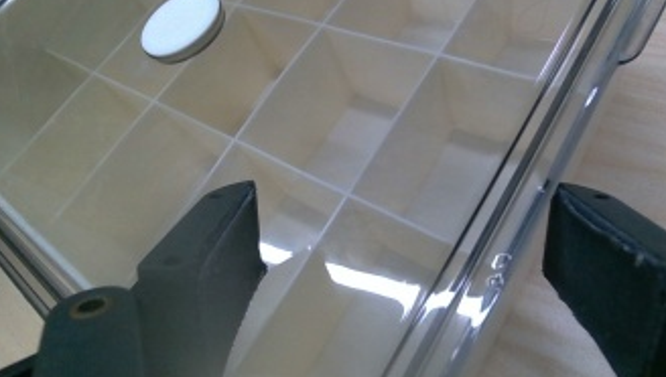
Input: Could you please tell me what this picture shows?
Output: It shows a clear plastic box divided into compartments, with a round white object on top and dark gripper jaws in the foreground.
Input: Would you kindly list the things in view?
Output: Clear compartment box, white disc, gripper jaws, wooden surface
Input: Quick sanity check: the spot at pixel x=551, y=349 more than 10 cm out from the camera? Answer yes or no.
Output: yes
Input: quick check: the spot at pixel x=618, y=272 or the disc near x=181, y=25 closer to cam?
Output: spot at pixel x=618, y=272
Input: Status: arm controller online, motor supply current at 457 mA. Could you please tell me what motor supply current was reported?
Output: The reported motor supply current is 457 mA.
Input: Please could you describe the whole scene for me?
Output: A transparent box with a grid of compartments rests on a light wood-look surface. A round white piece lies on top of it, and bright reflections shine off the clear plastic. Two dark gripper jaws reach in from the lower part of the view.
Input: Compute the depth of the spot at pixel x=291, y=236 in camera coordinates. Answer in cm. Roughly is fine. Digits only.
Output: 20
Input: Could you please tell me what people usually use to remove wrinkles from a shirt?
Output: A clothes iron
